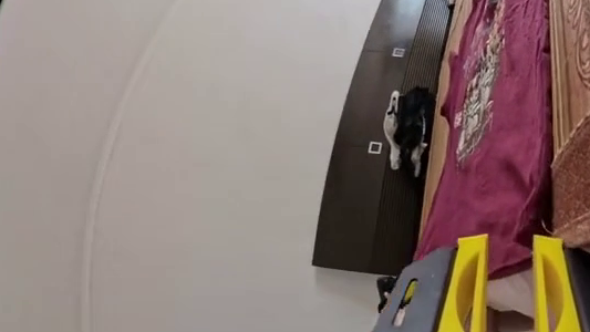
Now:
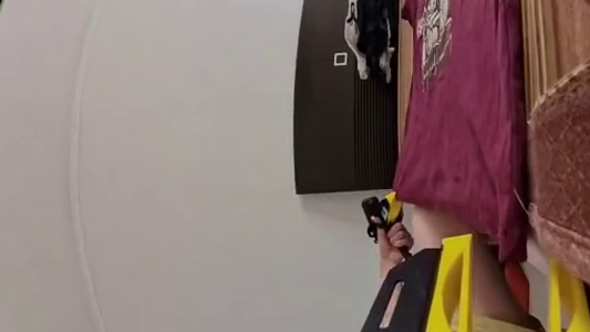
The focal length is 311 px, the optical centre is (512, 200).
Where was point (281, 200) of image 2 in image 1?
[297, 269]
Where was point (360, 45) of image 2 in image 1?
[396, 137]
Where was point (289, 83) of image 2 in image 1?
[324, 160]
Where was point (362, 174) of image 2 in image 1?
[378, 259]
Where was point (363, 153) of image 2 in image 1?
[382, 240]
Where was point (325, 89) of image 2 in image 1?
[356, 174]
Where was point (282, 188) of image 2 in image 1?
[300, 257]
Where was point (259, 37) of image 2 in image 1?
[303, 110]
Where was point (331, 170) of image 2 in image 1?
[349, 250]
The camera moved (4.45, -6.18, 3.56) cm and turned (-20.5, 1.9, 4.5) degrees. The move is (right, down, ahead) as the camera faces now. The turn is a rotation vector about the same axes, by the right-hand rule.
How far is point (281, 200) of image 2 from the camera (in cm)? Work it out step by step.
Match in image 1: (297, 269)
Lens distortion: too large to triangulate
Depth ≈ 166.3 cm
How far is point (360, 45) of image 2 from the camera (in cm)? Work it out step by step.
Match in image 1: (396, 137)
Lens distortion: too large to triangulate
Depth ≈ 148.5 cm
